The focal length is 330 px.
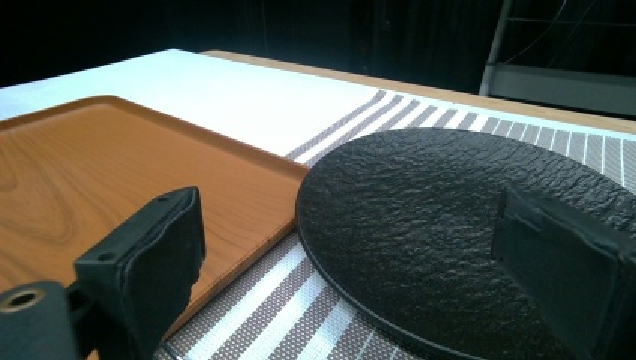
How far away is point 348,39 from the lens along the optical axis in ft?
5.46

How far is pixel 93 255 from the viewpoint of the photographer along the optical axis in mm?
60

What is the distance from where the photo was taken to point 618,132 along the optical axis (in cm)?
33.2

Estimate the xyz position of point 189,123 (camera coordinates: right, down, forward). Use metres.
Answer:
(-0.134, -0.059, 0.342)

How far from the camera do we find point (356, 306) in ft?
0.48

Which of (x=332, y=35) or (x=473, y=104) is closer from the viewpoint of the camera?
(x=473, y=104)

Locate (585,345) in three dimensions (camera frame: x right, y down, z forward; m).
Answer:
(0.054, 0.034, 0.065)

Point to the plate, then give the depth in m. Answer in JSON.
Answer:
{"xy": [452, 218], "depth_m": 0.213}

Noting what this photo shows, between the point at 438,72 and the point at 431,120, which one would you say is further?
the point at 438,72

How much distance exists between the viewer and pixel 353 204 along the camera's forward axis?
0.22 meters

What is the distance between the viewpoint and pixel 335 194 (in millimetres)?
225

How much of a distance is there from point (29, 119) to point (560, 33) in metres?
1.81

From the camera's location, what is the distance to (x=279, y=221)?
0.23 m

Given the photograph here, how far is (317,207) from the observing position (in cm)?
20.9

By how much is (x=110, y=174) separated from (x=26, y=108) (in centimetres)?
26.2

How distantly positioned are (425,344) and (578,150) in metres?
0.27

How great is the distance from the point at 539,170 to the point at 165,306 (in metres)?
0.26
